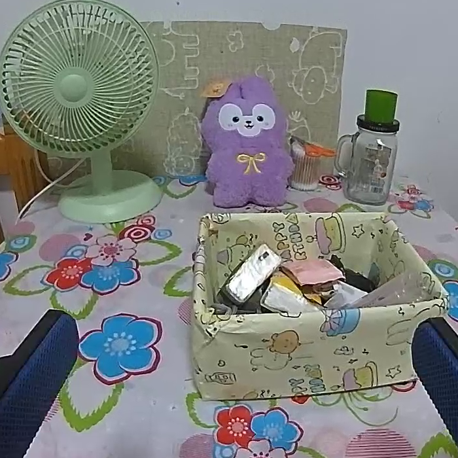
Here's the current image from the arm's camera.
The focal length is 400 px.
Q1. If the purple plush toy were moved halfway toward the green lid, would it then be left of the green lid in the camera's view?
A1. Yes.

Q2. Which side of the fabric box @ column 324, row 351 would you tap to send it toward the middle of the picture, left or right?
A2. Right.

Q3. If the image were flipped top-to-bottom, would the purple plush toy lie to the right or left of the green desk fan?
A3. Right.

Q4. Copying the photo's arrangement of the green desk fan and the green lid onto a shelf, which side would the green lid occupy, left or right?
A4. Right.

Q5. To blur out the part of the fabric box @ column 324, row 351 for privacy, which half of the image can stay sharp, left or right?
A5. Left.

